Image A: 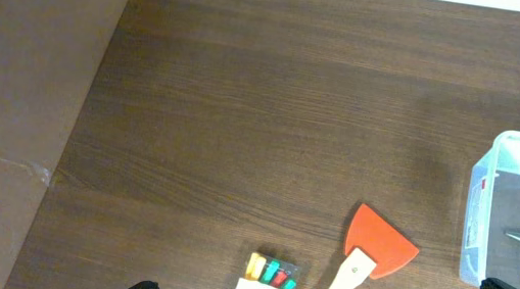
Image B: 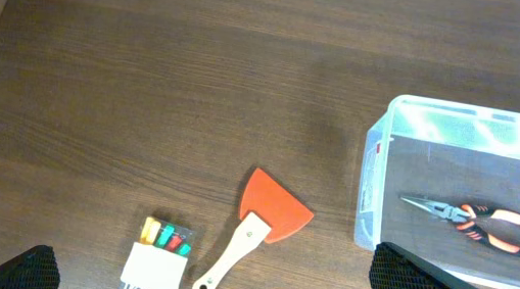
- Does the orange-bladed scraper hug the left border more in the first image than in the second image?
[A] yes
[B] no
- B
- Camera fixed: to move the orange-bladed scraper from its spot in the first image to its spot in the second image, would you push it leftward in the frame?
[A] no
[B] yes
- B
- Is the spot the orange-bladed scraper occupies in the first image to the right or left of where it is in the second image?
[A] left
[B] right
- B
